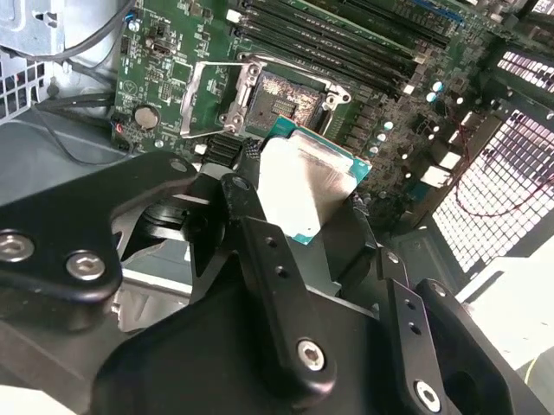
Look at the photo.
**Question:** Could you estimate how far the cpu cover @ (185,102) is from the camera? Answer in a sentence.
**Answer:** The cpu cover @ (185,102) appears at a camera distance of 242 mm.

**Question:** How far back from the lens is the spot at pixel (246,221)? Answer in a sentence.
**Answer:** The spot at pixel (246,221) is at a depth of 90 mm.

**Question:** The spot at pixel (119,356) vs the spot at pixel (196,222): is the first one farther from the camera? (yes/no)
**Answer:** No.

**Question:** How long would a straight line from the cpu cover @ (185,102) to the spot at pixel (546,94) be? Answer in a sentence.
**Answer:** distance from the cpu cover @ (185,102) to the spot at pixel (546,94) is roughly 239 mm

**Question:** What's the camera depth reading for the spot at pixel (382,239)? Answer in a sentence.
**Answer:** The camera sees the spot at pixel (382,239) at a depth of 358 mm.

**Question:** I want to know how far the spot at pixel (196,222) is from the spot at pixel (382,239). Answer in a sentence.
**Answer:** The distance separating the spot at pixel (196,222) and the spot at pixel (382,239) is roughly 286 mm.

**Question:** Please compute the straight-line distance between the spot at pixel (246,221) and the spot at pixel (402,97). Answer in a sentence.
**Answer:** Going straight from the spot at pixel (246,221) to the spot at pixel (402,97) covers 243 mm.

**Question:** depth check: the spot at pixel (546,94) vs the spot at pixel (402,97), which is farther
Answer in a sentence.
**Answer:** Between the spot at pixel (546,94) and the spot at pixel (402,97), the object deeper in the scene is the spot at pixel (402,97).

